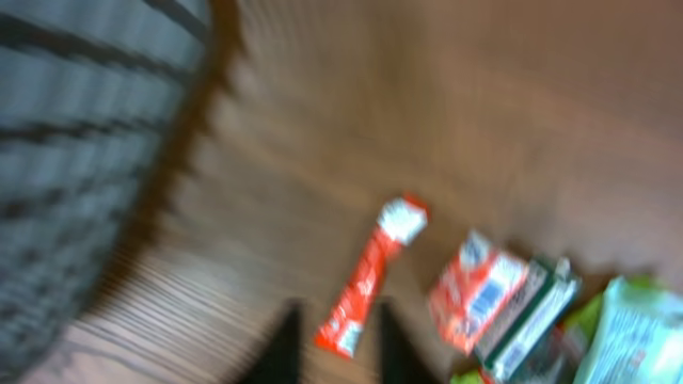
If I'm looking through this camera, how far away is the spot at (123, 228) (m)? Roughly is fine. ~0.29 meters
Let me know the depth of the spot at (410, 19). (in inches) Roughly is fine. ~10 inches
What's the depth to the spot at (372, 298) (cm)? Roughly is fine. ~29 centimeters
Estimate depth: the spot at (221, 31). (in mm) ~259 millimeters
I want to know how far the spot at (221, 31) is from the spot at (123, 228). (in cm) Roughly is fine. ~18 centimeters
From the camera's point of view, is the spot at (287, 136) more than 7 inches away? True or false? True
